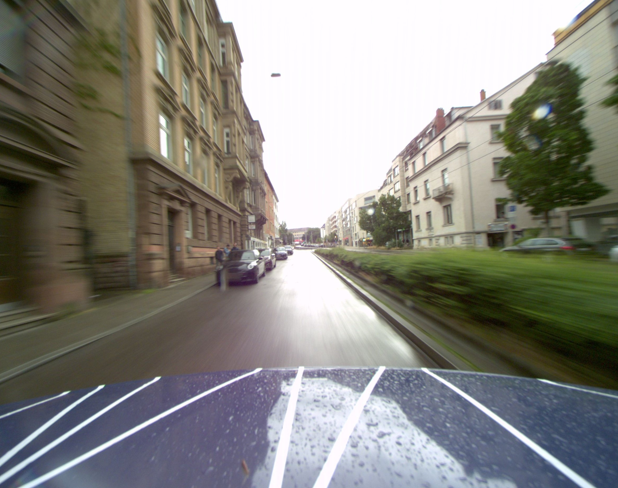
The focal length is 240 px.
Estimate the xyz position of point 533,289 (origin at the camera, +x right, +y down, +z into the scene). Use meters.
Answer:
(2.53, 0.51, 2.77)

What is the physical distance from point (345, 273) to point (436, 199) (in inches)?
983

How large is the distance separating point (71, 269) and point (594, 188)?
83.1 feet

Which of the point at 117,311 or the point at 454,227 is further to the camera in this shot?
the point at 454,227

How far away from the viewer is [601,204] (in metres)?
17.4

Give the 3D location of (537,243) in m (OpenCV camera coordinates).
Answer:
(13.62, -0.04, 14.74)

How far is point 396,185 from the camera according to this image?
166 feet

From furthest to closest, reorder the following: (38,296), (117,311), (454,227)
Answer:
(454,227) → (117,311) → (38,296)

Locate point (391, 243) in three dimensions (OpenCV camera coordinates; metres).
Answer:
(14.69, -0.03, 43.06)

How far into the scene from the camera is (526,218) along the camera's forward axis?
25.6 metres

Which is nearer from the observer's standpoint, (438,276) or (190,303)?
(438,276)

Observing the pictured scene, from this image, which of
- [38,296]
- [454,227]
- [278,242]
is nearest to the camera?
[38,296]

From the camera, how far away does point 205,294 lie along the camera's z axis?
27.9ft

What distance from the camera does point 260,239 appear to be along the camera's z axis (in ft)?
99.4

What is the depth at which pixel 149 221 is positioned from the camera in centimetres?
869

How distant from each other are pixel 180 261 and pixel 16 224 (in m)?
6.11

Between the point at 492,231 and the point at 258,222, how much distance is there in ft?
88.7

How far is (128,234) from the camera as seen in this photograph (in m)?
8.61

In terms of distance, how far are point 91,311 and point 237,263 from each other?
4.99m

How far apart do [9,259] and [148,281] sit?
12.7 ft

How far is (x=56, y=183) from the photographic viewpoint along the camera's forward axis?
5.15 metres

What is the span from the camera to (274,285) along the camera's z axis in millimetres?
10179

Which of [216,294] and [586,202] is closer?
[216,294]
